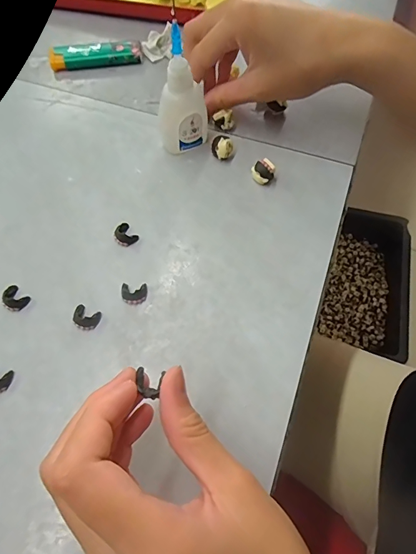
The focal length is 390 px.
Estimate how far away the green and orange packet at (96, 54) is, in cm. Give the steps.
Endpoints: (49, 59), (141, 51)
Real span ≈ 8.3 cm
Span in the image = √((141 - 49)² + (59 - 51)²) = 92 px
Distance = focal length × real span / span in the image = 390 × 8.3 / 92 = 35.2 cm
